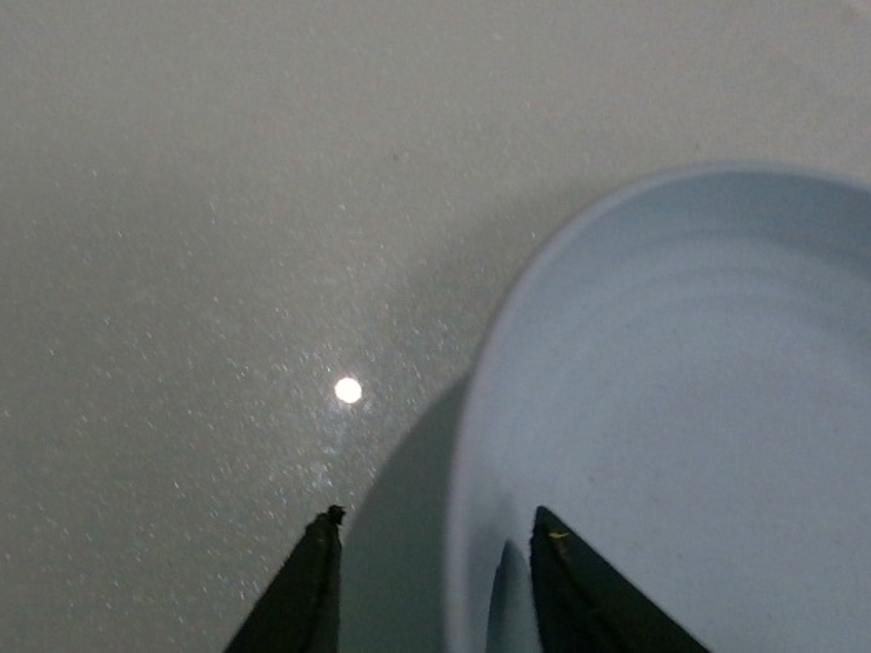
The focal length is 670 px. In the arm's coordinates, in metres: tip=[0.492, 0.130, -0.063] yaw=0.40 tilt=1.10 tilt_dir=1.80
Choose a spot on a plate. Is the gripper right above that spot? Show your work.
Plate: pixel (691, 460)
Where the gripper would land: (414, 509)
Error right in the picture ~ 0.062 m
Error up in the picture ~ 0.019 m
Picture right, in the arm's axes = (cos(yaw), sin(yaw)) = (cos(0.40), sin(0.40)) = (0.921, 0.389)
Picture up, in the arm's axes = (-sin(yaw), cos(yaw)) = (-0.389, 0.921)
Move = error right * picture right + error up * picture up = 0.062 * (0.921, 0.389) + 0.019 * (-0.389, 0.921) = (0.050, 0.042) m
Goal = tip + move = (0.492, 0.130) + (0.050, 0.042) = (0.542, 0.172) m
Length of the move = sqrt(0.050**2 + 0.042**2) = 0.065 m
Lined up (within 0.02 m)? 0.065 >= 0.02, so no
